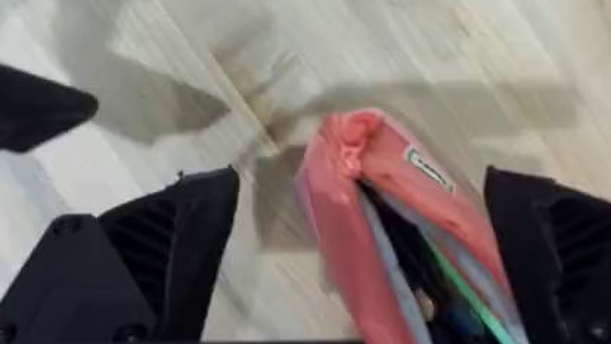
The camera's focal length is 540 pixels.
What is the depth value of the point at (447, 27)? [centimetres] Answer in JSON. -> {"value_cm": 34}
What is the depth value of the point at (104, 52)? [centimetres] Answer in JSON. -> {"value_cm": 37}
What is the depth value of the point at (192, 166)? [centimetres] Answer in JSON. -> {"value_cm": 37}
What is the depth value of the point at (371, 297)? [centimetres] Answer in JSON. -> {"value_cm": 28}
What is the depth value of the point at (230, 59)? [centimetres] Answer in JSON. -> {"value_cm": 36}
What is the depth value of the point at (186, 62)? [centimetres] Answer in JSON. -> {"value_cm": 36}
